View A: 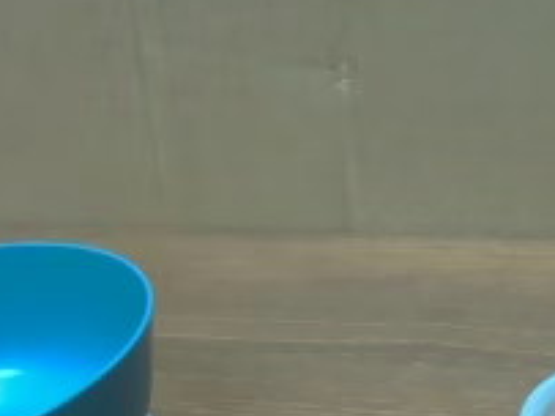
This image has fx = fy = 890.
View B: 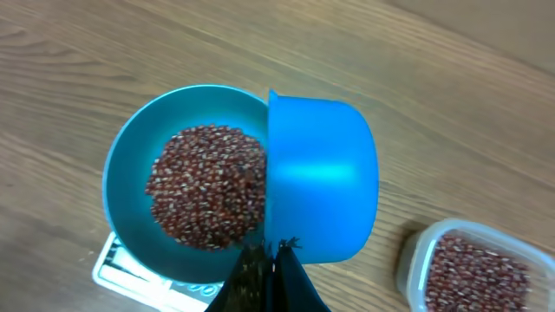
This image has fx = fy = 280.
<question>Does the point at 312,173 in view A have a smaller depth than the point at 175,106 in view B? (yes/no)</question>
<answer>No.</answer>
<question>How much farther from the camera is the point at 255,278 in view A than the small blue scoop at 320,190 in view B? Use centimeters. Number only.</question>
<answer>49.9</answer>
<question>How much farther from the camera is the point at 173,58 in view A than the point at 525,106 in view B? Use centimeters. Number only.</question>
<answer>24.9</answer>
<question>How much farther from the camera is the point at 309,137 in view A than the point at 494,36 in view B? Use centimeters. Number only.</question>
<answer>22.4</answer>
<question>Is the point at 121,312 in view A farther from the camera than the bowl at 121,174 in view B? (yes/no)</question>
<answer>Yes.</answer>
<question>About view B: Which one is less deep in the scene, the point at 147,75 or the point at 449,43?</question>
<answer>point at 147,75</answer>
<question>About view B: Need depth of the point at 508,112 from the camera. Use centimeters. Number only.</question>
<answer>39.6</answer>
